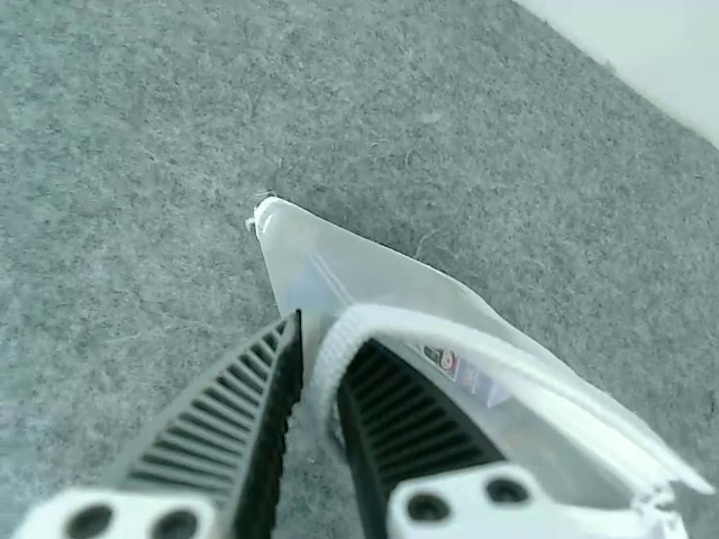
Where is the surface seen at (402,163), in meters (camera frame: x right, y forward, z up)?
(0.026, 0.316, 0.070)

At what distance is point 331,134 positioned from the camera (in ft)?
0.998

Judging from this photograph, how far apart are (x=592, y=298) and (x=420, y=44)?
0.673 feet

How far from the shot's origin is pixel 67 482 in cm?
23.3

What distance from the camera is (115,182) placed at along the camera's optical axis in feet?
0.860

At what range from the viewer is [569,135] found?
361mm

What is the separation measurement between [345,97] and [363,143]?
0.031 metres

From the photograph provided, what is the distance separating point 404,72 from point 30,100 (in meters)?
0.213

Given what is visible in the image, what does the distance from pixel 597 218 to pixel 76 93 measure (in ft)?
1.083

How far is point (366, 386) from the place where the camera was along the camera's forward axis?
0.349 feet

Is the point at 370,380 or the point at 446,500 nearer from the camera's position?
the point at 446,500

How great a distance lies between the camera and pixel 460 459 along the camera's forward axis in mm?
86

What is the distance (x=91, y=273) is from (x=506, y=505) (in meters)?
0.238

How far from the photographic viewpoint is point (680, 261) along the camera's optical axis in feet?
1.227

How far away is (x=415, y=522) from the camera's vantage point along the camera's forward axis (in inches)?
2.80

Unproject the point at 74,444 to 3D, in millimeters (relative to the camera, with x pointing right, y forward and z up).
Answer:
(-133, 237, -78)

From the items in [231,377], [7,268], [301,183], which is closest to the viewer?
[231,377]

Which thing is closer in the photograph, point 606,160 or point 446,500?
point 446,500

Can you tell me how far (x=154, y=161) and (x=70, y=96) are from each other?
52mm

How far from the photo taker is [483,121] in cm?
34.1

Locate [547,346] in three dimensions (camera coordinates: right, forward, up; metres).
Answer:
(0.119, 0.325, -0.045)

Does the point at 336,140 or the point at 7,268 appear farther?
the point at 336,140

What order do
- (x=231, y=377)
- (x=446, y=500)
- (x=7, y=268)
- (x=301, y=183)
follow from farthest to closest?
(x=301, y=183) > (x=7, y=268) > (x=231, y=377) > (x=446, y=500)
